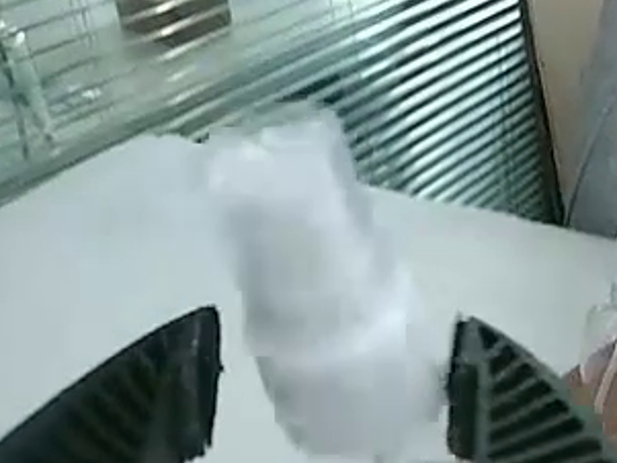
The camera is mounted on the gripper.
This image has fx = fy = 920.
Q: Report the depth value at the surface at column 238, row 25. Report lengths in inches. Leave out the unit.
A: 38.9
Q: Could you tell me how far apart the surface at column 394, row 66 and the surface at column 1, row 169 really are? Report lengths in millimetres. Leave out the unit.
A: 502
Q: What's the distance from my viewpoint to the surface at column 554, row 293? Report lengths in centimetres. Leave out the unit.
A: 52.7
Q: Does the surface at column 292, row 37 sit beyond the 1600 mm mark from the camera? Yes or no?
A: no
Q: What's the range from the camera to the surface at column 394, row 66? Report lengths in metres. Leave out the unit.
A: 1.127
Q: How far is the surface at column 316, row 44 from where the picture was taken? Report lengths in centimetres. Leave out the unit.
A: 105.3
